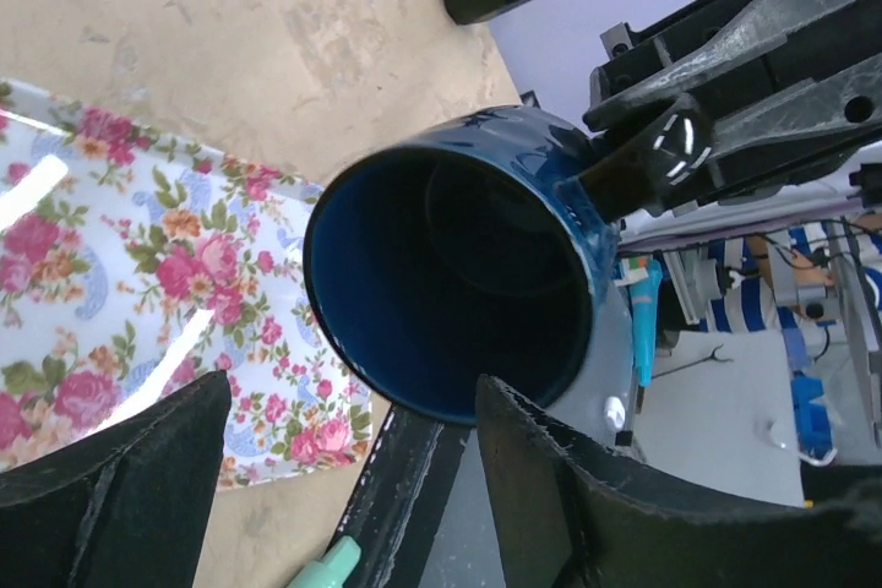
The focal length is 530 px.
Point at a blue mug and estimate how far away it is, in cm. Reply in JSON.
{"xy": [461, 239], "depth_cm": 21.8}
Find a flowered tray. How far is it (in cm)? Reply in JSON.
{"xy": [92, 270], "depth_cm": 28.3}
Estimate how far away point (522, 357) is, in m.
0.18
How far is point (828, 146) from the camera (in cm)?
17.1
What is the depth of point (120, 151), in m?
0.30
